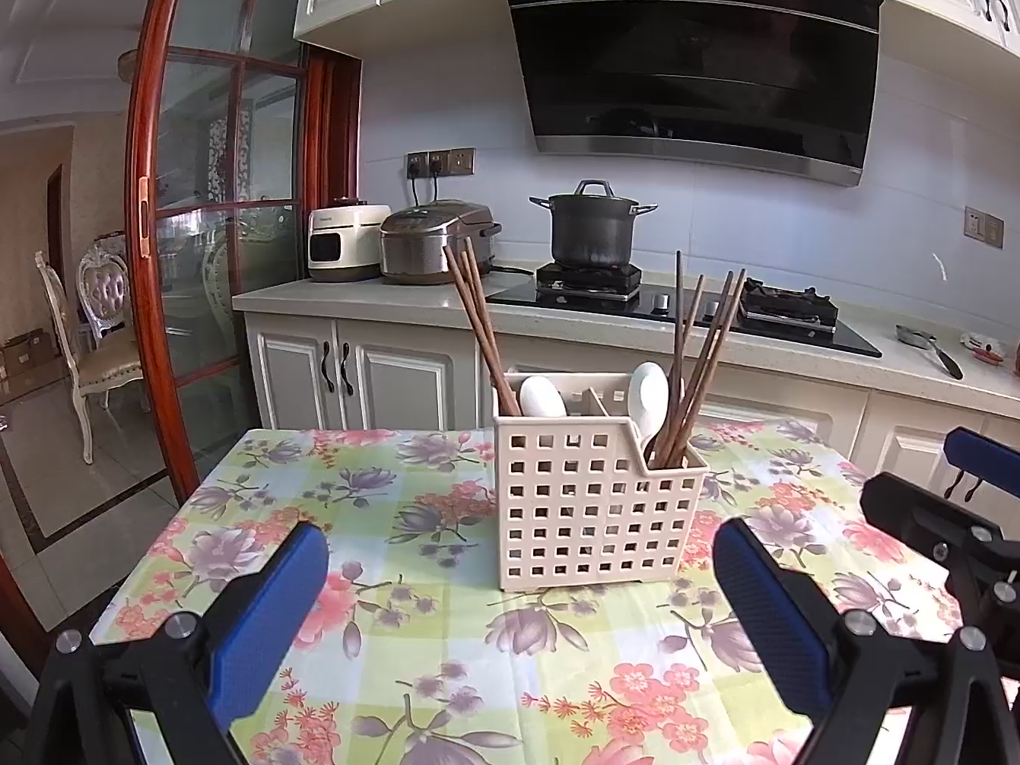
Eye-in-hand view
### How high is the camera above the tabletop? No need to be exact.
10 inches

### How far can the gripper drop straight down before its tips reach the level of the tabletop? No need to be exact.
7 inches

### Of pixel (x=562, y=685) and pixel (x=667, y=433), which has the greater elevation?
pixel (x=667, y=433)

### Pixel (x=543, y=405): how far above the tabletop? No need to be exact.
5 inches

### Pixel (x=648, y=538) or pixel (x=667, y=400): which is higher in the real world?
pixel (x=667, y=400)

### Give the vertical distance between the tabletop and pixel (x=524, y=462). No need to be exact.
5 inches

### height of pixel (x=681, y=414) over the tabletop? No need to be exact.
5 inches

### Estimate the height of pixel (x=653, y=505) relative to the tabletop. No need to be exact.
3 inches

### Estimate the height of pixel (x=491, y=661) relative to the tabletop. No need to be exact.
0 inches

